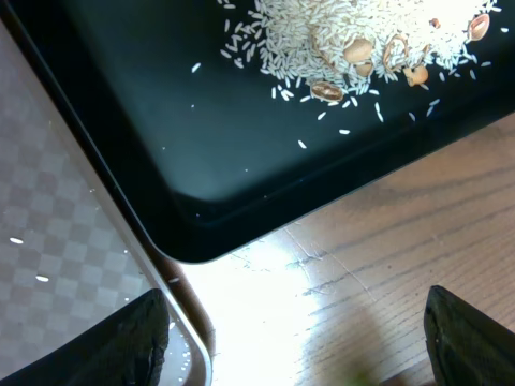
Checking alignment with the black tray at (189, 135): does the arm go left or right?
Left.
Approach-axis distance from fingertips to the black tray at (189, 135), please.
Approx. 134 mm.
